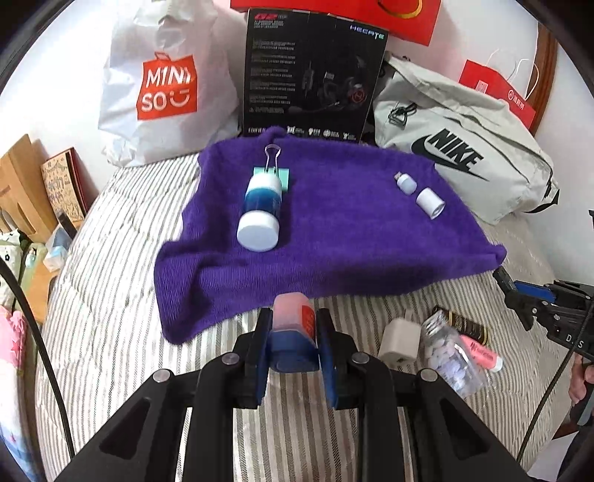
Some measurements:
What's the difference between how far the surface at 255,197 is and how far the surface at 244,419 is from the camera?
Answer:
Approx. 7.3 centimetres.
What's the distance between the surface at 198,329 and the surface at 362,314?
Answer:
Approx. 13.3 centimetres.
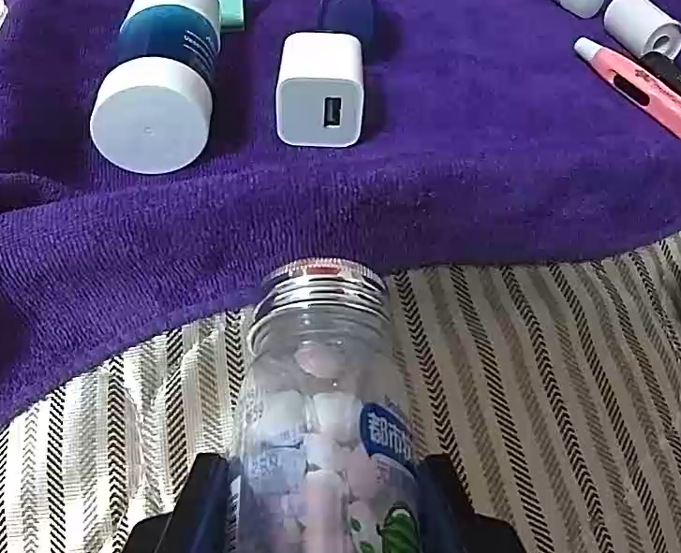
What's the distance between the surface at 218,86 and the surface at 23,175?
Answer:
Approx. 9.0 centimetres.
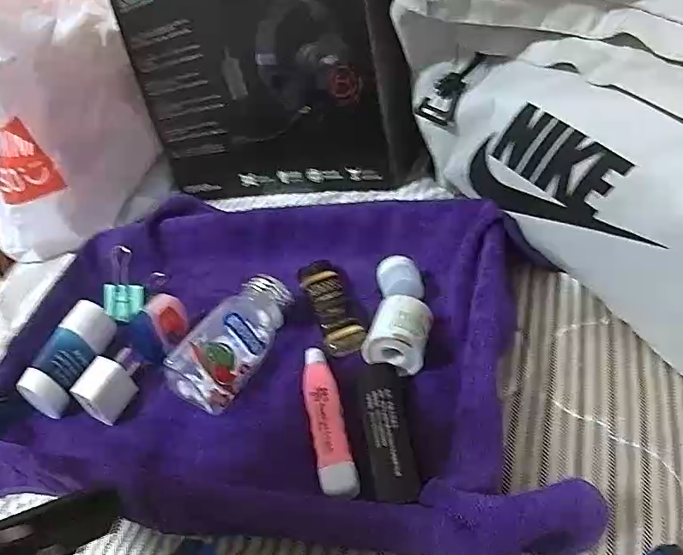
What's the distance between the surface at 81,527 and the surface at 631,63?
Answer:
Approx. 30.2 centimetres.
